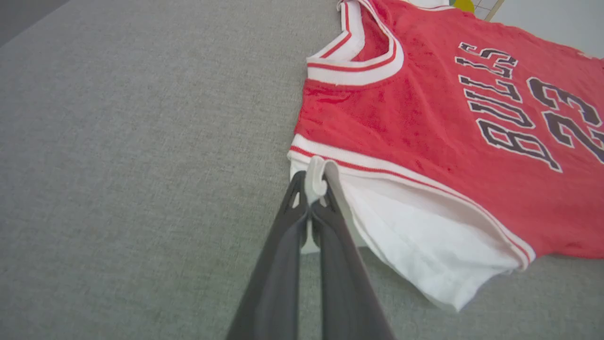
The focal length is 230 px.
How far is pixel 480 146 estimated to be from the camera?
175 millimetres

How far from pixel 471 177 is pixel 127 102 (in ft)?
0.843

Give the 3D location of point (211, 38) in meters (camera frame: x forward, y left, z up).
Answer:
(0.215, 0.084, 0.115)

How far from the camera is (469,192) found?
6.08 inches

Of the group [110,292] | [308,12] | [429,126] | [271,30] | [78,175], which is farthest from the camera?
[308,12]

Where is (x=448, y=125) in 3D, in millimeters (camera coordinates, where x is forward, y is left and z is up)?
(183, -119, 29)

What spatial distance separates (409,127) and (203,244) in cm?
16.4

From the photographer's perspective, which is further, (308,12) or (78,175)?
(308,12)

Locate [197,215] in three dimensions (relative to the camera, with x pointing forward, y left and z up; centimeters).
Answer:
(13.2, 5.9, -3.1)

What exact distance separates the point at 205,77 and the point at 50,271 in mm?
156

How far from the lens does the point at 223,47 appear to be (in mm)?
210

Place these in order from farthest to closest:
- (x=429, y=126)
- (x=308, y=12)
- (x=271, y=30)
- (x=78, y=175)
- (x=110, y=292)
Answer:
(x=308, y=12), (x=271, y=30), (x=429, y=126), (x=78, y=175), (x=110, y=292)

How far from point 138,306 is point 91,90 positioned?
0.162m

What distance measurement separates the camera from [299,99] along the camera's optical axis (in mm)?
183

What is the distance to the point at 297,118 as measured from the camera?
0.173m

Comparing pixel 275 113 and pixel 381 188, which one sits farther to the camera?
pixel 275 113

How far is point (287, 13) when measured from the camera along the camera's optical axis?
25.2 cm

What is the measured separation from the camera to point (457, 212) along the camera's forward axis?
0.144m

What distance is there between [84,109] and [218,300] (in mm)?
165

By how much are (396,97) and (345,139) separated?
67 millimetres

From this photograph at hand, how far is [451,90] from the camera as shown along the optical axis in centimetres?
19.9

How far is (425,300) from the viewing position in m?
0.126

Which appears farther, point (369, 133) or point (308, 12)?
point (308, 12)
